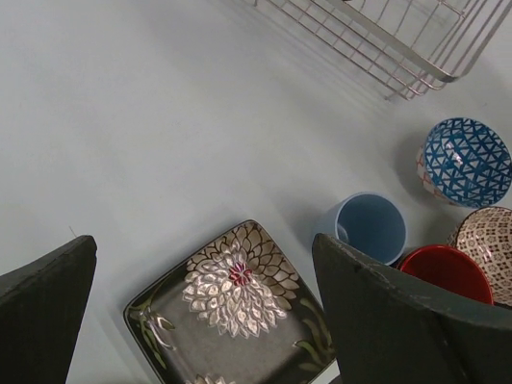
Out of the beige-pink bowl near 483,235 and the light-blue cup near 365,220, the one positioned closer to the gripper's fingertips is the light-blue cup.
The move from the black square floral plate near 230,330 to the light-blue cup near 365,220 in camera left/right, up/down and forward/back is 6.0 in right, 5.1 in up and 0.5 in back.
